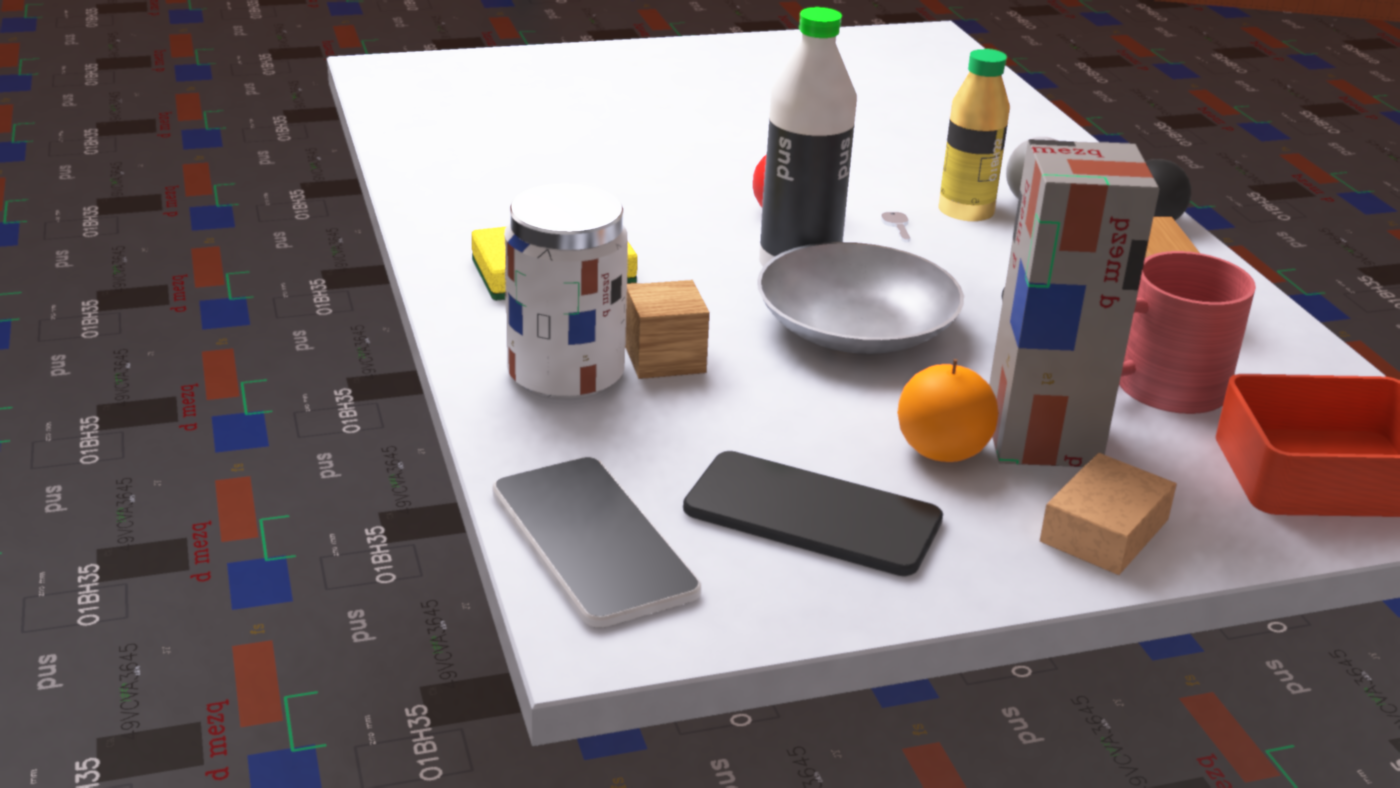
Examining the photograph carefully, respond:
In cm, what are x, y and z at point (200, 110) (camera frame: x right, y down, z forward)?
(-105.9, -60.1, 359.1)

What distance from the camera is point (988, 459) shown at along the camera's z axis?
1120 millimetres

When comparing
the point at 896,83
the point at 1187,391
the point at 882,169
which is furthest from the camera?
the point at 896,83

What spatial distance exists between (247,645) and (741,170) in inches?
40.13

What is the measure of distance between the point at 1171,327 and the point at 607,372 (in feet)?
1.263

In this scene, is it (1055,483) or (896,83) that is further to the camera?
(896,83)

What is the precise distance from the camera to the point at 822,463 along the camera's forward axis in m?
1.106

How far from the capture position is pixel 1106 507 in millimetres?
1027

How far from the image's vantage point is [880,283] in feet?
4.273

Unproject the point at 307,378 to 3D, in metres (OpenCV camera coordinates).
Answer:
(-0.623, -0.025, 2.690)

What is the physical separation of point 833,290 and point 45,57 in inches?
119.59

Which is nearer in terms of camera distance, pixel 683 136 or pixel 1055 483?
pixel 1055 483

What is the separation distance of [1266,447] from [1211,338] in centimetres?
11.0

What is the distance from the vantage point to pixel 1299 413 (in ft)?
3.796

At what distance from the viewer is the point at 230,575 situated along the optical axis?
2.255 metres

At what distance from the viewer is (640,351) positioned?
117.5 centimetres

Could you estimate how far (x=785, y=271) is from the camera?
128.7cm
